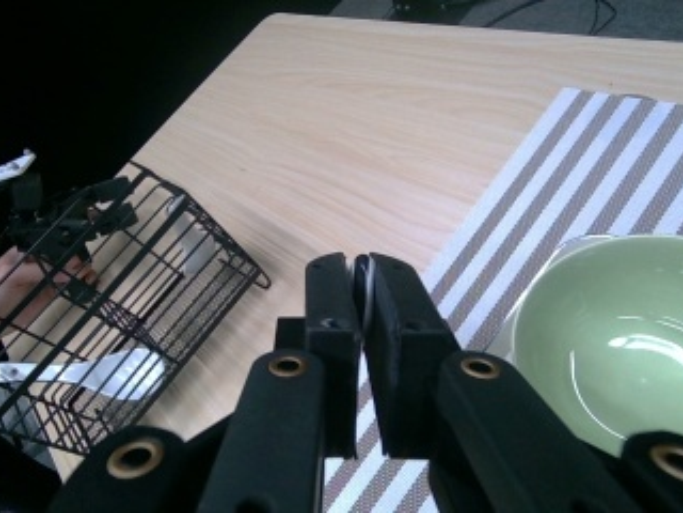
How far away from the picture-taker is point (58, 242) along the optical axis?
0.439 meters

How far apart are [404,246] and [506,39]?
0.254 meters

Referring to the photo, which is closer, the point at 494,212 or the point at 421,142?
the point at 494,212

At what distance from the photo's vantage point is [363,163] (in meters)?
0.460

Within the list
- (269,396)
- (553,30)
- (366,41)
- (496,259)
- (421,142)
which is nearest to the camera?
(269,396)

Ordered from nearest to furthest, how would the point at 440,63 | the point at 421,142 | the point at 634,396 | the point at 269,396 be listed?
the point at 269,396 < the point at 634,396 < the point at 421,142 < the point at 440,63

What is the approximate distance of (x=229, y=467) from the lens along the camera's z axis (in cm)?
5.0

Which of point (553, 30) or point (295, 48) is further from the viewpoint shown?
point (553, 30)

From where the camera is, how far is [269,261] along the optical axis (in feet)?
1.441

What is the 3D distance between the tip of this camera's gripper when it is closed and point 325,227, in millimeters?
324

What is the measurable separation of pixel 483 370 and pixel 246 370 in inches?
13.26

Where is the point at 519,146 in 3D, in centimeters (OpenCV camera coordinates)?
(14.8, -9.2, 39.7)

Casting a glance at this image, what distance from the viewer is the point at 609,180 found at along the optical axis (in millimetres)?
350

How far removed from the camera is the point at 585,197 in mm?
350

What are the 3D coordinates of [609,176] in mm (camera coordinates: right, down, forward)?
(195, -59, 352)

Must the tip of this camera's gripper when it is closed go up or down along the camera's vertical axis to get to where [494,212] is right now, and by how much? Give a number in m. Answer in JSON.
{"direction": "up", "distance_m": 0.041}

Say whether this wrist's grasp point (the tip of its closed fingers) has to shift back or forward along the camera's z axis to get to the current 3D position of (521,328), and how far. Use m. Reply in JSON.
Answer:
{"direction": "forward", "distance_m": 0.137}

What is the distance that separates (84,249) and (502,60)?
0.461 metres

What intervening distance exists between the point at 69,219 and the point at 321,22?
427mm

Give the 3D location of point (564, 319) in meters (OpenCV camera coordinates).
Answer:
(0.124, 0.035, 0.267)

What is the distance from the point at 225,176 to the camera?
1.780 feet

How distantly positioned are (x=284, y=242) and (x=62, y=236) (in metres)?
0.220

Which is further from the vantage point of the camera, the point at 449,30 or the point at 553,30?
the point at 553,30

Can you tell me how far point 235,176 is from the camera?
0.533 metres

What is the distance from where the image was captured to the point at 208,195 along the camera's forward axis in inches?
21.11

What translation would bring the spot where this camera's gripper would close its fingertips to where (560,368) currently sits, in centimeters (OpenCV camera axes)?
(12.0, 5.6, 15.2)

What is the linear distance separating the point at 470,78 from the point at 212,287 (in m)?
0.328
